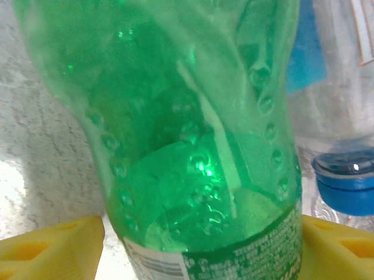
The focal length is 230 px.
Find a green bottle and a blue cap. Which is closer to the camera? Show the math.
Green bottle: at (199, 146), depth ≈ 6.3 cm
Blue cap: at (345, 184), depth ≈ 9.2 cm
Comparison: 6.3 < 9.2
Answer: green bottle
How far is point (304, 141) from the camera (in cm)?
13.2
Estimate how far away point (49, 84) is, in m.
0.085
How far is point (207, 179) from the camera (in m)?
0.061
